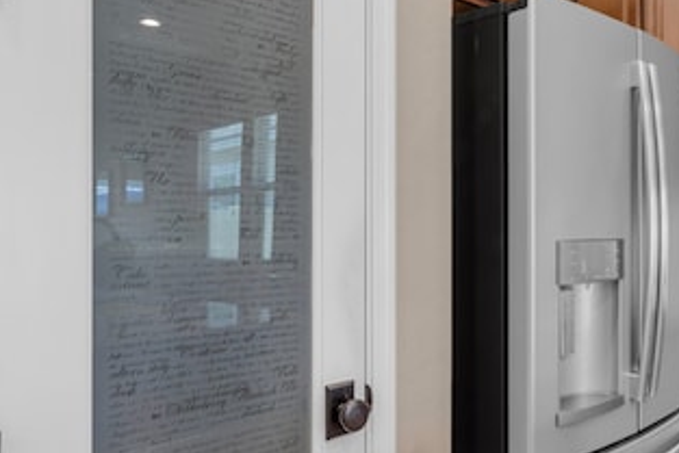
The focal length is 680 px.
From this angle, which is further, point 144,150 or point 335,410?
point 335,410

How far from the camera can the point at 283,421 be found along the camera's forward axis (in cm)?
116

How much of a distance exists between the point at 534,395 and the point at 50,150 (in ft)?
3.78

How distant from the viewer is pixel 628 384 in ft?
5.78

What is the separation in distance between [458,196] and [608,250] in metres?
0.42

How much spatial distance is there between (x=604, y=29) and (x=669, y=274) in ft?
2.54

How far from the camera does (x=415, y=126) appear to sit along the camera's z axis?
1.37 metres

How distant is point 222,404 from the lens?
3.57ft

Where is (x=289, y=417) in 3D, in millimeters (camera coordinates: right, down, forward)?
(-79, 321, 1163)

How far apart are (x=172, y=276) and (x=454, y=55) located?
1.02 meters

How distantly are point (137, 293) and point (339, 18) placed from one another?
1.95 ft

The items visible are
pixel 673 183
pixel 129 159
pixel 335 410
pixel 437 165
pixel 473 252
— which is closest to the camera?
pixel 129 159

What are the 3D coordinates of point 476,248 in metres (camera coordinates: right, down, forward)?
(0.34, 0.05, 1.67)

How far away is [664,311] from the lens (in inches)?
72.6

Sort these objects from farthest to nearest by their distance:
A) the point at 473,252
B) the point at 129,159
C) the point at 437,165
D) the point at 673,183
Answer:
the point at 673,183 → the point at 473,252 → the point at 437,165 → the point at 129,159

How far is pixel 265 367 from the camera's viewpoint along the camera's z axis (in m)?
1.14

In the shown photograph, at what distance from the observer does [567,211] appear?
1.62 m

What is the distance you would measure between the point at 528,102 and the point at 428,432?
0.78 meters

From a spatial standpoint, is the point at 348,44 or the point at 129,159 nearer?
the point at 129,159

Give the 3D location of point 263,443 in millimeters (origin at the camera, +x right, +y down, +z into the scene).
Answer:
(-119, 355, 1136)

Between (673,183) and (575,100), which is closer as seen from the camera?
(575,100)

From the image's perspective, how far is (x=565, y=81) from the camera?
1621 mm

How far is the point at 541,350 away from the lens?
156 cm
